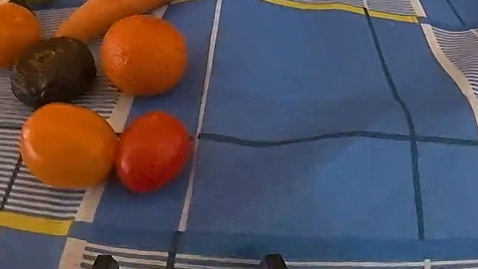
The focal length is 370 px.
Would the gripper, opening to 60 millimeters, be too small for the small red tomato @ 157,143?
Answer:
no
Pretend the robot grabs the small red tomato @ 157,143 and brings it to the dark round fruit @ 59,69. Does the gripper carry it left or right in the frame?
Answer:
left
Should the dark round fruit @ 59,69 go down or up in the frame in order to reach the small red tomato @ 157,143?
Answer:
down
